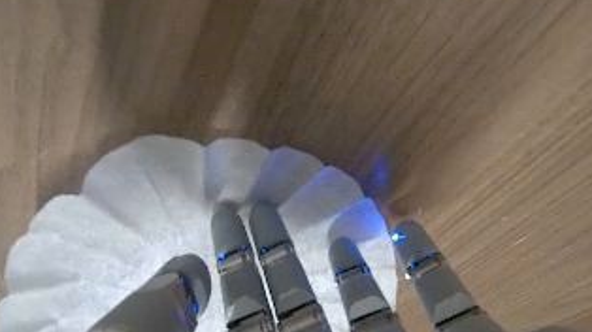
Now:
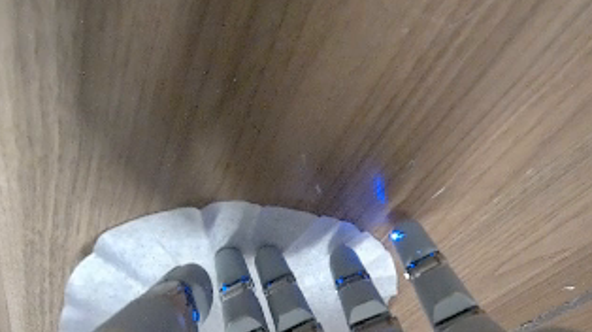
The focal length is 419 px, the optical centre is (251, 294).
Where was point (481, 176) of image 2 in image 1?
[558, 231]
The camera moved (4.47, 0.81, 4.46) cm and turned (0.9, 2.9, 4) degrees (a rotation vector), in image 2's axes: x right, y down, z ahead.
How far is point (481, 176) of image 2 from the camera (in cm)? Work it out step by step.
In image 1: (558, 231)
Lens distortion: small, but non-square pixels can throw off triangulation
Estimated depth ~ 16.6 cm
